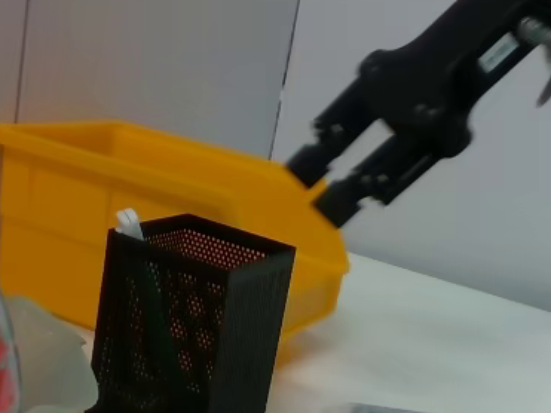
Query: distance from camera to the point at 33,161?
Result: About 594 mm.
Query: So how far away from us is the point at 175,348 in this picture?
Result: About 440 mm.
Query: So how far away from us is the point at 473,192 in this picture?
Result: About 922 mm.
Query: The point at 278,83 or the point at 122,48, which one's closer?
Result: The point at 122,48.
